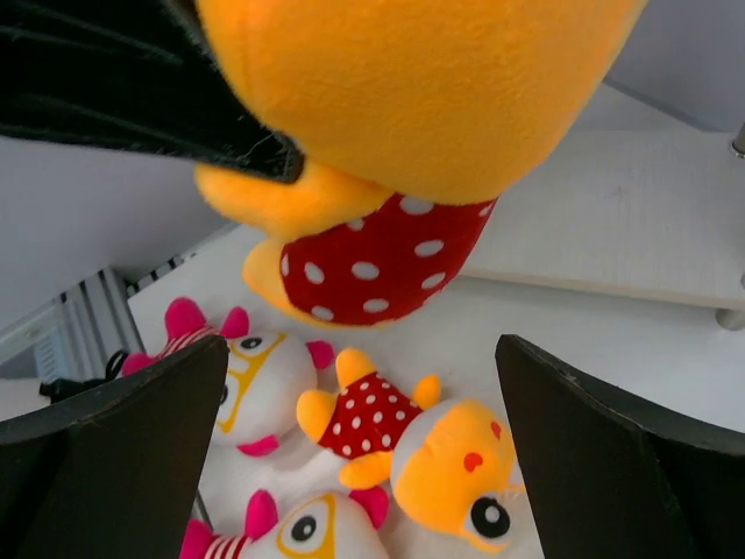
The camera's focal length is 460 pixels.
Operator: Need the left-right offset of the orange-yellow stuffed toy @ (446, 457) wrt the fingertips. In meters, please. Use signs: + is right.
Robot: 0.058
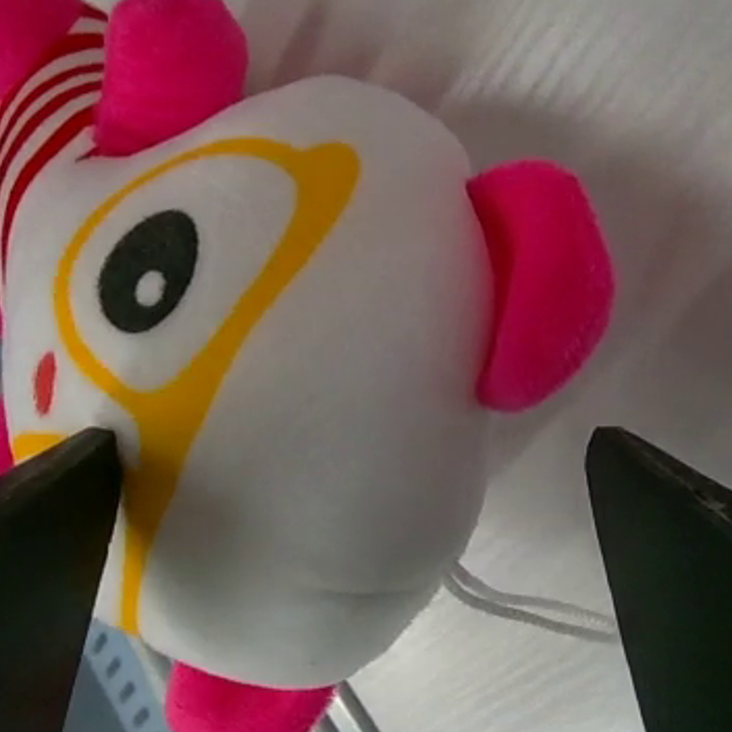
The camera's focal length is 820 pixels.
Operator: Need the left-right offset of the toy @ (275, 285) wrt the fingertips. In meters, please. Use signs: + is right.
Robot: -0.011
